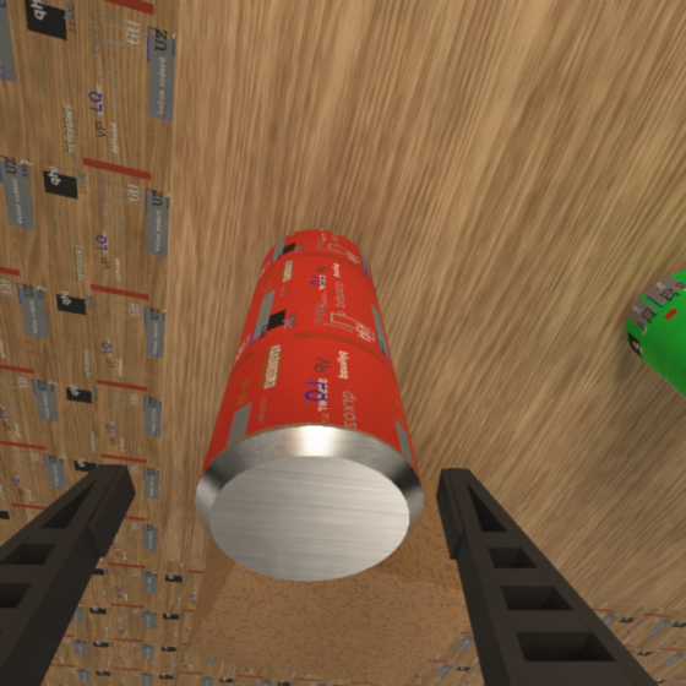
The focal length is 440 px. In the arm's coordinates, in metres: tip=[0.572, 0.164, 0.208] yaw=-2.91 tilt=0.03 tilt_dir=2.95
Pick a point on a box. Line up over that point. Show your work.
Box: at (337, 614)
Going straight down, the gripper lands at: (304, 265)
Gap right in the picture ≈ 0.017 m
Gap up in the picture ≈ -0.171 m
Picture right, in the arm's axes = (cos(yaw), sin(yaw)) = (cos(-2.91), sin(-2.91)) = (-0.973, -0.230)
Picture up, in the arm's axes = (-sin(yaw), cos(yaw)) = (0.230, -0.973)
Move = gap right * picture right + gap up * picture up = 0.017 * (-0.973, -0.230) + (-0.171) * (0.230, -0.973) = (-0.056, 0.162) m
Target = tip + move = (0.572, 0.164) + (-0.056, 0.162) = (0.516, 0.326) m
Distance to move = sqrt((-0.056)^2 + 0.162^2) = 0.171 m
Lined up to begin with (within 0.02 m)? 0.171 >= 0.02, so no
